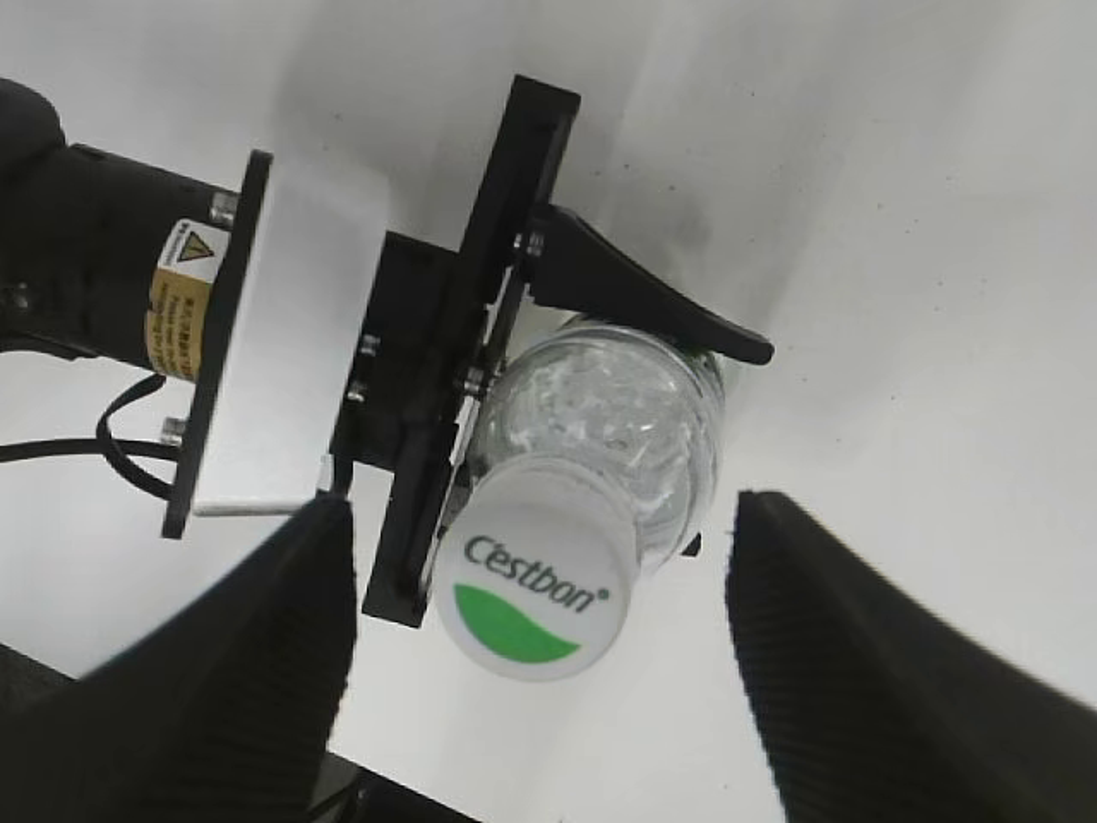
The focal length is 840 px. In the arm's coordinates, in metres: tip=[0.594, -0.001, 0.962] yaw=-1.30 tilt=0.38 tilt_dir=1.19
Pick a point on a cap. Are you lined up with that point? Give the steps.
Cap: at (533, 590)
Going straight down, the gripper lands at: (547, 551)
Error right in the picture ≈ -0.002 m
Error up in the picture ≈ -0.006 m
Picture right, in the arm's axes = (cos(yaw), sin(yaw)) = (cos(-1.30), sin(-1.30)) = (0.267, -0.964)
Picture up, in the arm's axes = (-sin(yaw), cos(yaw)) = (0.964, 0.267)
Move = error right × picture right + error up × picture up = -0.002 × (0.267, -0.964) + (-0.006) × (0.964, 0.267) = (-0.006, 0.000) m
Target = tip + move = (0.594, -0.001) + (-0.006, 0.000) = (0.588, -0.001) m
Distance to move = √((-0.006)² + 0.000²) = 0.006 m
Lined up (within 0.02 m)? 0.006 < 0.02, so yes
